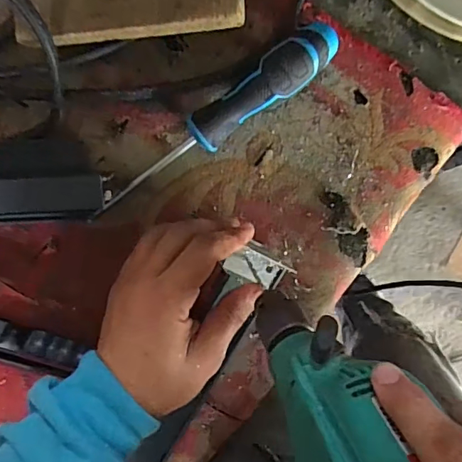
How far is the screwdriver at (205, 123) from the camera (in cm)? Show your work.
Edges: (91, 218), (332, 27)
Physical span across the line of sight ≈ 21.2 cm
Span in the image = sqrt((332 - 91)^2 + (218 - 27)^2) = 308 px
Focal length ≈ 490 px
Distance from the camera = focal length * physical span / span in the image = 490 * 21.2 / 308 = 33.7 cm
